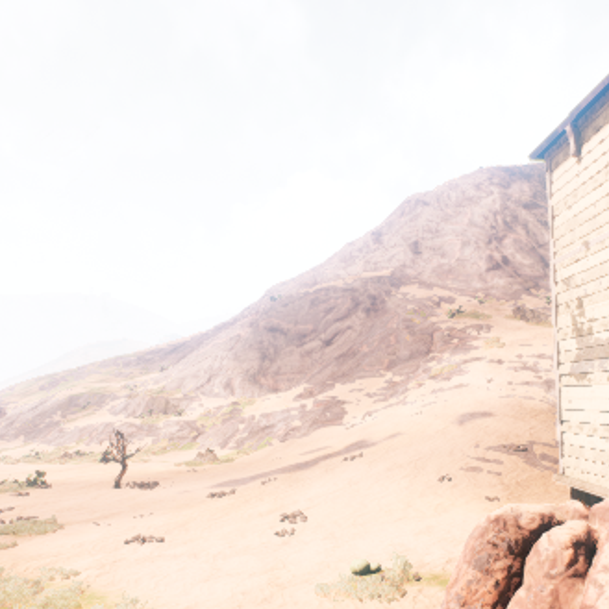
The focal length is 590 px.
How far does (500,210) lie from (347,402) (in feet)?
102

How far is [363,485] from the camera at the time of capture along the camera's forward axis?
14680 millimetres

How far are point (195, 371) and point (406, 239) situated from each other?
68.7ft

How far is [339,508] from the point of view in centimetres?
1307

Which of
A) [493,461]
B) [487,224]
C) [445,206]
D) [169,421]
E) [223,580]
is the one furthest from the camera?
[445,206]

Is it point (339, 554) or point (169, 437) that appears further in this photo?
point (169, 437)

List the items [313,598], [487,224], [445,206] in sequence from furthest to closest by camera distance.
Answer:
[445,206] > [487,224] > [313,598]

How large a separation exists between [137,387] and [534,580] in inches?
1703

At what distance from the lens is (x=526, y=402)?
65.6 ft

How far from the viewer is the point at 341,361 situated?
111 ft

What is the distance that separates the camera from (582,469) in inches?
374

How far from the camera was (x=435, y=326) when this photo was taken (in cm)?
3252

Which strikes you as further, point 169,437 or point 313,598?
point 169,437

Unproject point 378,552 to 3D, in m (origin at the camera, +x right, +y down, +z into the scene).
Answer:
(1.28, 4.29, 9.63)

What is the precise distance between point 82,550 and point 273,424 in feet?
55.9

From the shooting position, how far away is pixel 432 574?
816cm

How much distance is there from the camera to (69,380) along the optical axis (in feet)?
189

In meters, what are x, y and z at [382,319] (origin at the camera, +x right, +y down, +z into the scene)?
(4.85, 1.02, 35.86)

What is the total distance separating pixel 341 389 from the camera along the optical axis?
96.1 ft

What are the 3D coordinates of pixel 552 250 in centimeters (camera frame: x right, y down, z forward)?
(468, -98, 1089)

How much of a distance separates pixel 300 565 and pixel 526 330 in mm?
22999

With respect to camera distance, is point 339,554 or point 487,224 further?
point 487,224

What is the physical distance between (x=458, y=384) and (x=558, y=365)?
13197mm
